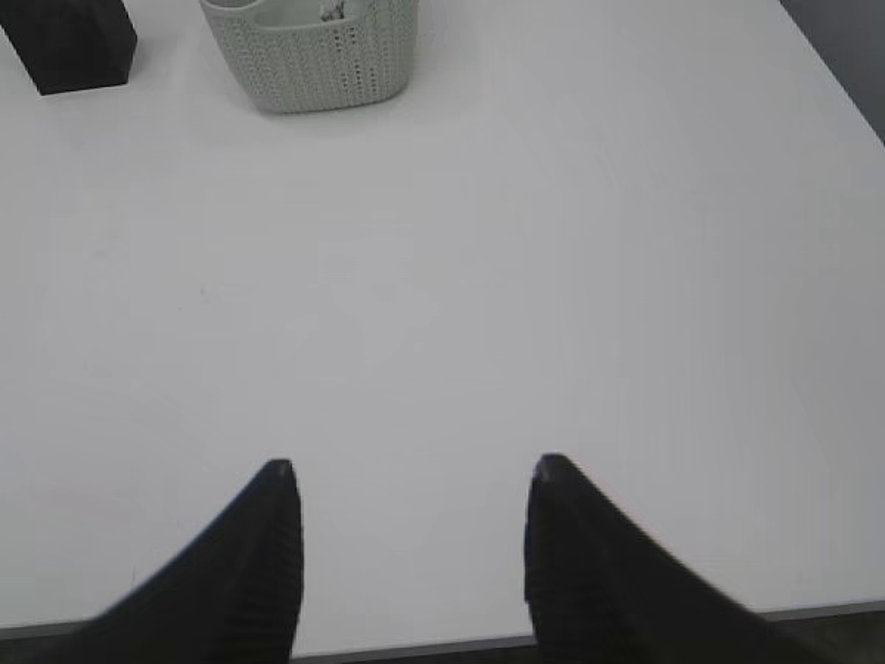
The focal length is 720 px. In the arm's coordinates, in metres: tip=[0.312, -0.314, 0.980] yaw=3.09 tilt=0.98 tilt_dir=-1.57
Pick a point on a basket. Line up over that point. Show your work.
Basket: pixel (297, 62)
Spot straight below the gripper: (448, 658)
Error right in the image ≈ -0.087 m
Error up in the image ≈ 0.379 m
Image right, in the arm's axes = (cos(yaw), sin(yaw)) = (cos(3.09), sin(3.09)) = (-0.999, 0.052)
Image up, in the arm's axes = (-sin(yaw), cos(yaw)) = (-0.052, -0.999)
Move = error right × image right + error up × image up = -0.087 × (-0.999, 0.052) + 0.379 × (-0.052, -0.999) = (0.067, -0.383) m
Target = tip + move = (0.312, -0.314) + (0.067, -0.383) = (0.379, -0.697) m
Length of the move = √(0.067² + (-0.383)²) = 0.389 m
Lined up before the move (within 0.02 m)? 0.389 ≥ 0.02, so no
